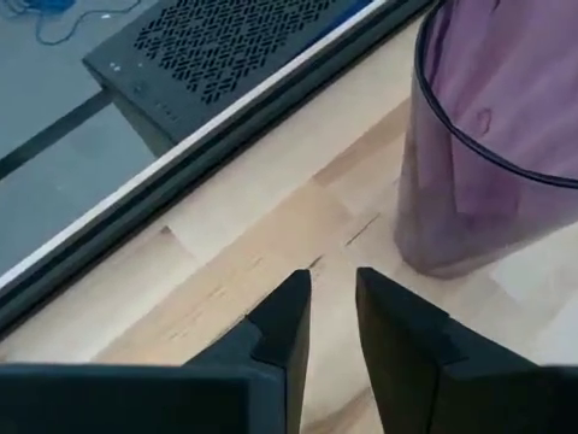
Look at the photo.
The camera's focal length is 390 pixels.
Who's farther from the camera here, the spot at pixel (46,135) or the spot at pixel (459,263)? spot at pixel (46,135)
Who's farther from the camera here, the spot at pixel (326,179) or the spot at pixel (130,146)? spot at pixel (130,146)
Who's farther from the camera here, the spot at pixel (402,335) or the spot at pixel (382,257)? spot at pixel (382,257)
